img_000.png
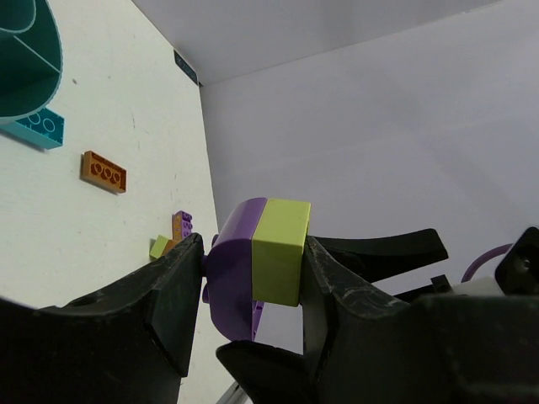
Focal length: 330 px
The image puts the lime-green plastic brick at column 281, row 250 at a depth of 12 cm.
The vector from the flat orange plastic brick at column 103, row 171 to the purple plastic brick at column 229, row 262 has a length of 33 cm.
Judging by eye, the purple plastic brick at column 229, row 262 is 12 cm from the camera.
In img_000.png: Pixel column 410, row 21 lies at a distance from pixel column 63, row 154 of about 75 cm.
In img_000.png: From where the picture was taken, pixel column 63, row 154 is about 36 cm away.
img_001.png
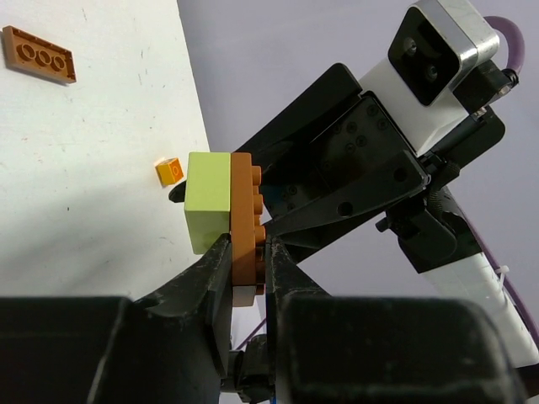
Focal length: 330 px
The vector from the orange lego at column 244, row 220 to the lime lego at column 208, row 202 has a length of 2 cm.
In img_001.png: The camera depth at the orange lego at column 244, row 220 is 14 cm.
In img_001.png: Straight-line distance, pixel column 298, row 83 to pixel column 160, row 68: 27 cm.
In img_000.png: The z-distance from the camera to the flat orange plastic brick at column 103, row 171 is 40 cm.
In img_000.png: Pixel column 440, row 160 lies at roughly 70 cm from the camera.
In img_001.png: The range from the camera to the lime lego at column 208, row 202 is 14 cm.
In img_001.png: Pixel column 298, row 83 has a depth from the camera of 65 cm.
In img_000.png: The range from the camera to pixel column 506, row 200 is 66 cm.
